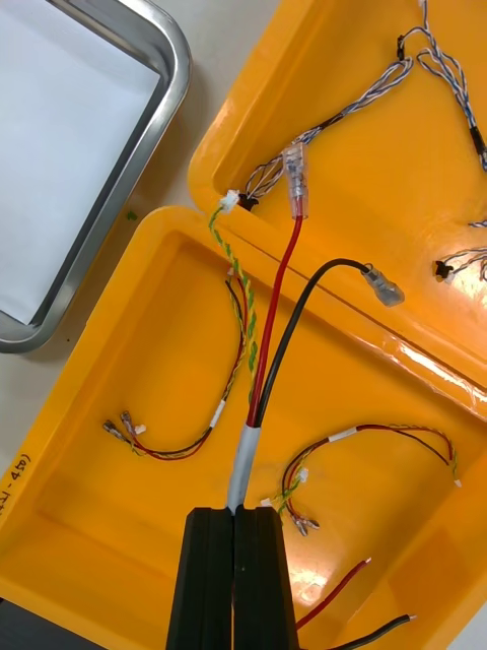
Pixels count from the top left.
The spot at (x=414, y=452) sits 33.7 cm from the camera.
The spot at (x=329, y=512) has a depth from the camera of 34.7 cm.
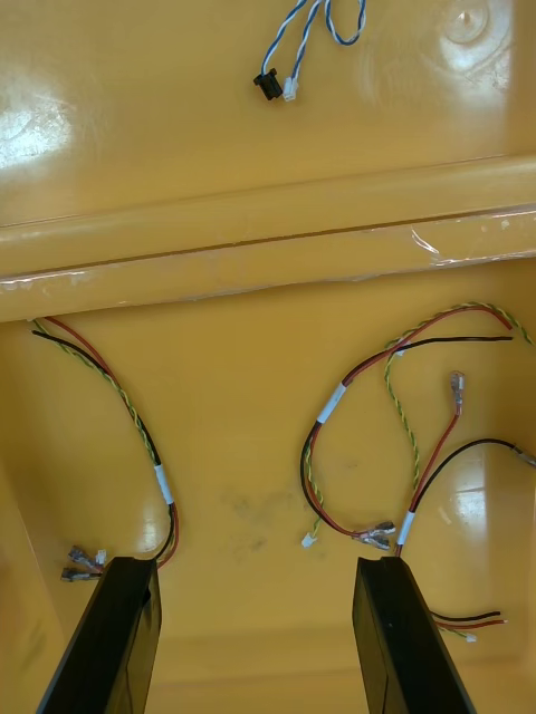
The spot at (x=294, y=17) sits 18.1 cm from the camera.
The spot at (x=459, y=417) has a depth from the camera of 23.8 cm.
